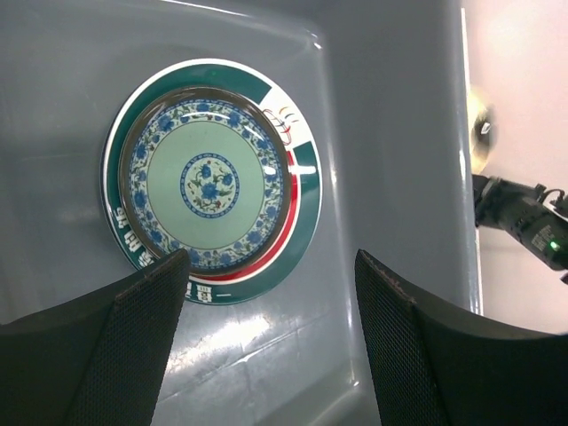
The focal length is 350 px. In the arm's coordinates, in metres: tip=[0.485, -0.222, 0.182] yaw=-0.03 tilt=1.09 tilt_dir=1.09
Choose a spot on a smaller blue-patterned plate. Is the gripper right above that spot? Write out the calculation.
Smaller blue-patterned plate: at (204, 173)
Spot straight below the gripper: (155, 244)
Offset right in the picture ≈ 0.039 m
Offset up in the picture ≈ 0.057 m
Picture right, in the arm's axes = (cos(yaw), sin(yaw)) = (cos(-0.03), sin(-0.03)) = (1.000, -0.030)
Picture up, in the arm's axes = (-sin(yaw), cos(yaw)) = (0.030, 1.000)
Move = offset right × picture right + offset up × picture up = 0.039 × (1.000, -0.030) + 0.057 × (0.030, 1.000) = (0.041, 0.056) m
New position = tip + move = (0.485, -0.222) + (0.041, 0.056) = (0.526, -0.166) m
Length of the move = √(0.041² + 0.056²) = 0.069 m
Lined up (within 0.02 m)? 0.069 ≥ 0.02, so no
